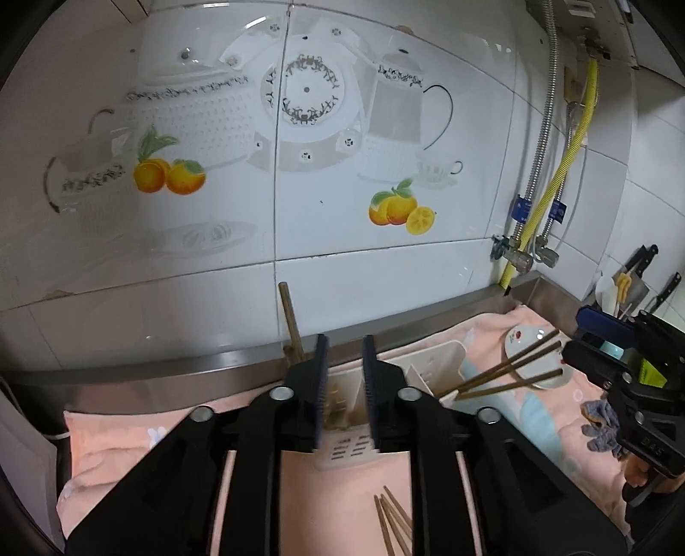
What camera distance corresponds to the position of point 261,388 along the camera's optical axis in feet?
0.944

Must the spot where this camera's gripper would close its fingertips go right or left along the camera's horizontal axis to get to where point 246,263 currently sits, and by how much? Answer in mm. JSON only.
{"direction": "left", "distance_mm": 93}

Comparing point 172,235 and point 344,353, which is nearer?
point 172,235

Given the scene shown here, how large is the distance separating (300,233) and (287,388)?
189mm

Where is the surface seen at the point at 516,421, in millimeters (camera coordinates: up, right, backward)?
(-243, 287, -322)

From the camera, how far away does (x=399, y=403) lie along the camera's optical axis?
0.240ft

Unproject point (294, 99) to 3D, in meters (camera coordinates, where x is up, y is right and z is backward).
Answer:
(0.146, -0.041, -0.179)

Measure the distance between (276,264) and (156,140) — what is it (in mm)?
164

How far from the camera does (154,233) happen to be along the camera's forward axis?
0.599ft

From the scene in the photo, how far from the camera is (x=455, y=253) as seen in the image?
1.209ft

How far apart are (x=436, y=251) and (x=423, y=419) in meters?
0.309

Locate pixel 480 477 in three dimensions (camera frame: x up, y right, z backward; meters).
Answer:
(-0.050, 0.034, -0.044)

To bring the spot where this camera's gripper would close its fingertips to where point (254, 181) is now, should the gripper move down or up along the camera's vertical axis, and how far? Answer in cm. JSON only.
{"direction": "up", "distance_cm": 11.5}

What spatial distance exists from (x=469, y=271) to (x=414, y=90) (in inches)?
11.91

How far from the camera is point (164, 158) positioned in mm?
157

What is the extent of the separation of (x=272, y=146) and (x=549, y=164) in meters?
0.509

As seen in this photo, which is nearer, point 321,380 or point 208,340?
point 321,380

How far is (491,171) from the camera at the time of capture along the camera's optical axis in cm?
31.7

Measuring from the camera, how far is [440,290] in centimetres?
39.8

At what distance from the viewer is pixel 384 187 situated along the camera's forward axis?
0.260m

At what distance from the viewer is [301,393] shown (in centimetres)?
7.9

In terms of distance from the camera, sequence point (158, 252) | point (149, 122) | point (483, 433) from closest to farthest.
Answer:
point (483, 433) < point (149, 122) < point (158, 252)

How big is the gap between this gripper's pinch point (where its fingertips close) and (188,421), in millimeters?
85

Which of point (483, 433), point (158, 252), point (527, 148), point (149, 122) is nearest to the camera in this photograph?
point (483, 433)

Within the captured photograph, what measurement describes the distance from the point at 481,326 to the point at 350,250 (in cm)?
33.6

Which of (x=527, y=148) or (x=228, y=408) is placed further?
(x=527, y=148)

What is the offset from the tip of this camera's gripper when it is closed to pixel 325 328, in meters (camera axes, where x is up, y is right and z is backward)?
(-0.031, -0.024, -0.198)
